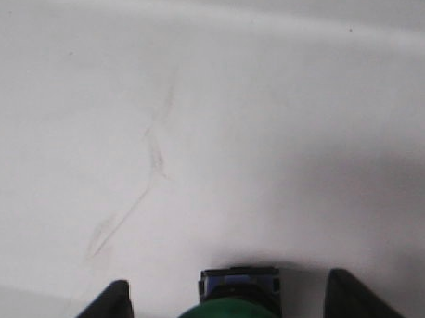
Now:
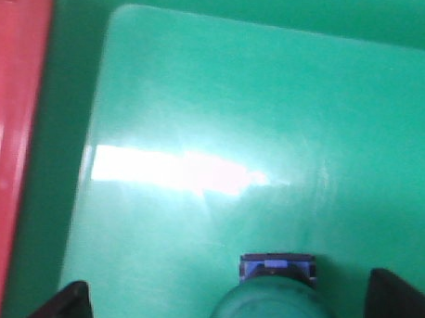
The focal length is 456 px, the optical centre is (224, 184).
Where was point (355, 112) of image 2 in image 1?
out of view
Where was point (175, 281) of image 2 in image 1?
out of view
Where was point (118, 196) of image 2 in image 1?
out of view
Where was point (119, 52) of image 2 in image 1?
out of view
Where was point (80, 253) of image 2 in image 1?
out of view
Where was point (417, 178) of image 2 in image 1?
out of view
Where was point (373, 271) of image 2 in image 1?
on the gripper
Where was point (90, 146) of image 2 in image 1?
out of view
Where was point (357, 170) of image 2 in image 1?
out of view
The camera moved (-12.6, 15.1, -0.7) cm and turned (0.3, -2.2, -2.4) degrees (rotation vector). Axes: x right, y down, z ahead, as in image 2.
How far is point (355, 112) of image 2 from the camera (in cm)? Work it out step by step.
Match in image 1: out of view, so can't triangulate
Depth ≈ 20.0 cm
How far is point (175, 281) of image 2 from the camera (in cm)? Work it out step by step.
Match in image 1: out of view, so can't triangulate
Depth ≈ 20.4 cm
